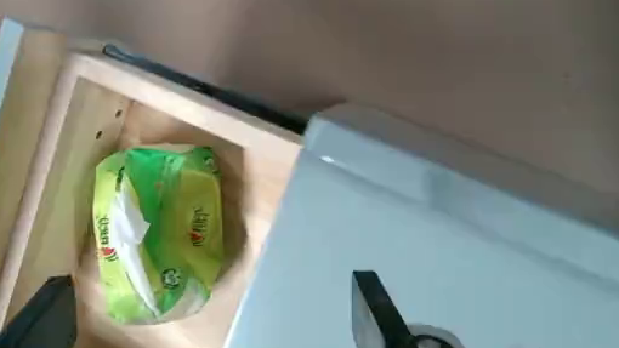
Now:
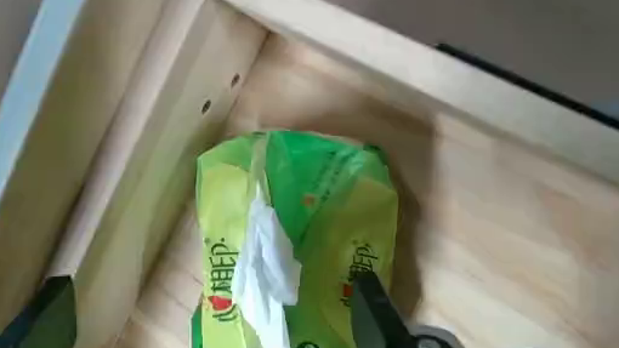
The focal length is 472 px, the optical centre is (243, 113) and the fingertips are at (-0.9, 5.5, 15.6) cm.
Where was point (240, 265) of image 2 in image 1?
[110, 228]
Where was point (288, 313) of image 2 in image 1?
[152, 253]
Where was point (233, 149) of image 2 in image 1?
[110, 162]
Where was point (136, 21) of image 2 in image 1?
[39, 95]
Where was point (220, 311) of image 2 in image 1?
[108, 255]
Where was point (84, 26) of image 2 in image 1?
[5, 112]
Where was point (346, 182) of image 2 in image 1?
[175, 174]
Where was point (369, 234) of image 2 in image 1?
[201, 201]
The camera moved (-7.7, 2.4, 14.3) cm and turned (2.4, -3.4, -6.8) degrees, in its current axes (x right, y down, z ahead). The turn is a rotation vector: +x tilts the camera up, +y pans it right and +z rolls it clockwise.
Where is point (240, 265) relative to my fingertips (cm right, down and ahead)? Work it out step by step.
Match in image 1: (110, 228)
Lens distortion: small
Corrected for the turn = (110, 228) rotated by (-2.4, 3.4, 6.8) degrees = (125, 232)
Shift in x = 125 - 240 = -115 px
Pixels from centre = 125 - 243 = -118 px
Depth = (focal length * move right - pixels from centre * move ahead) / shift = (472 * (-7.7) - (-118) * 14.3) / (-115) = (-3634.4 - (-1687.4)) / (-115) = -1947 / (-115) = 16.9 cm
Right of the camera = (x - centre x) * depth / focal length = (240 - 243) * 16.9 / 472 = -0.1 cm
Down from the camera = (y - centre y) * depth / focal length = (265 - 113) * 16.9 / 472 = 5.4 cm
From the fingertips = (right, down, depth) - fingertips = (-0.1, 5.4, 16.9) - (-0.9, 5.5, 15.6) = (0.8, -0.1, 1.3) cm
Is that point where the fingertips would close? maybe
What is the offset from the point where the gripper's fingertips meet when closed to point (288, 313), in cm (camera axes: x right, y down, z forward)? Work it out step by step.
Match in image 1: (152, 253)
Lens distortion: small
Corrected for the turn = (152, 253) rotated by (-2.4, 3.4, 6.8) degrees = (163, 263)
Shift in x = 163 - 288 = -125 px
Pixels from centre = 163 - 243 = -80 px
Depth = (focal length * move right - pixels from centre * move ahead) / shift = (472 * (-7.7) - (-80) * 14.3) / (-125) = (-3634.4 - (-1144)) / (-125) = -2490.4 / (-125) = 19.9 cm
Right of the camera = (x - centre x) * depth / focal length = (288 - 243) * 19.9 / 472 = 1.9 cm
Down from the camera = (y - centre y) * depth / focal length = (313 - 113) * 19.9 / 472 = 8.4 cm
From the fingertips = (right, down, depth) - fingertips = (1.9, 8.4, 19.9) - (-0.9, 5.5, 15.6) = (2.8, 2.9, 4.3) cm
Is that point where the fingertips would close? no
